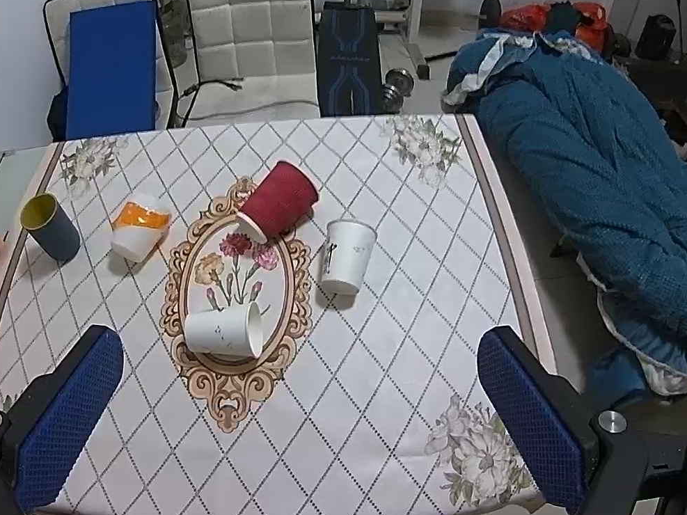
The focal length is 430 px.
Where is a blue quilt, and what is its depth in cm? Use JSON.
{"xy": [617, 207], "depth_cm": 106.8}
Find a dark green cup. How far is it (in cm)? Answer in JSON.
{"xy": [51, 226], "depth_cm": 58.6}
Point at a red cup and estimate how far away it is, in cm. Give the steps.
Position in the image: (279, 198)
Endpoints: (248, 238), (306, 175)
Apparent span = √((306 − 248)² + (238 − 175)²) = 86 px
Actual span ≈ 12.7 cm
Depth = focal length × actual span / apparent span = 430 × 12.7 / 86 = 63.5 cm
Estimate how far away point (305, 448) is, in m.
0.48
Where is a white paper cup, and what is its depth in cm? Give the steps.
Position in the image: (349, 256)
Endpoints: (342, 294), (354, 221)
Apparent span = √((354 − 342)² + (294 − 221)²) = 74 px
Actual span ≈ 10.2 cm
Depth = focal length × actual span / apparent span = 430 × 10.2 / 74 = 59.3 cm
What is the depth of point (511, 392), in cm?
8.8
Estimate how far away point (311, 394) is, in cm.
52.1
